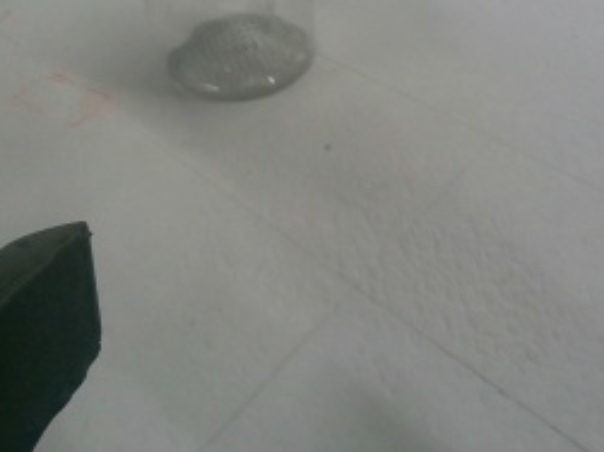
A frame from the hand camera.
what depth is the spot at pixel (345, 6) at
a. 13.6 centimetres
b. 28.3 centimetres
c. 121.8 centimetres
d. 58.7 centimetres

b

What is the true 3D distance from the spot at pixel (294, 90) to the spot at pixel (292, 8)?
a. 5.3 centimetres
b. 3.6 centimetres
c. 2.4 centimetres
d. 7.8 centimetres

b

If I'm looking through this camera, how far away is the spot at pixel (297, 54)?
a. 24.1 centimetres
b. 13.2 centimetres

a

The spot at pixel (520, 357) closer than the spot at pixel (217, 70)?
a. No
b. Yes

b

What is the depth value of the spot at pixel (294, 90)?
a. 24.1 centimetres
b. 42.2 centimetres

a

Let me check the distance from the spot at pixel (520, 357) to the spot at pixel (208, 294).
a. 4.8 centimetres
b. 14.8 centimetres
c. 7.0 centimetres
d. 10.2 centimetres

d

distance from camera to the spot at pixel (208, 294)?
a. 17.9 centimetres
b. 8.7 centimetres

a

